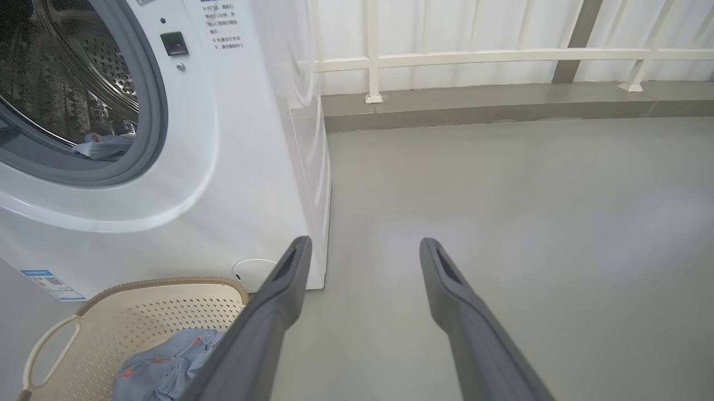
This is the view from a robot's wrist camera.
> Could you work out the distance between the spot at (389, 43) and the spot at (183, 296) (centimeters)?
101.0 centimetres
> Could you work out the distance between the spot at (436, 269) and the spot at (174, 146) (centimeters)?
37.1 centimetres
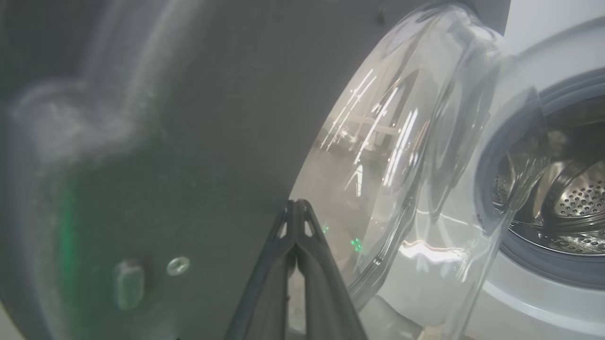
> Could you work out the distance between the spot at (505, 247) and the spot at (537, 275) (centimeters)?
6.5 centimetres
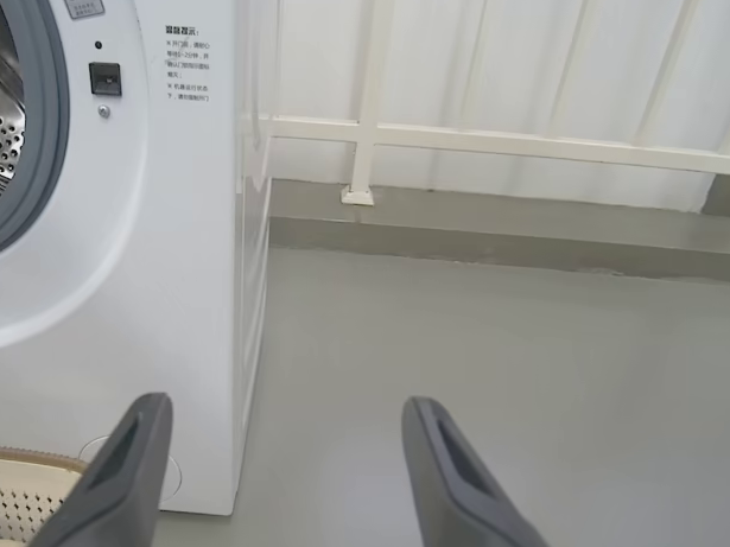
> Could you work out the distance between the spot at (48, 108) and the spot at (375, 1) (centimeters)?
82.5 centimetres
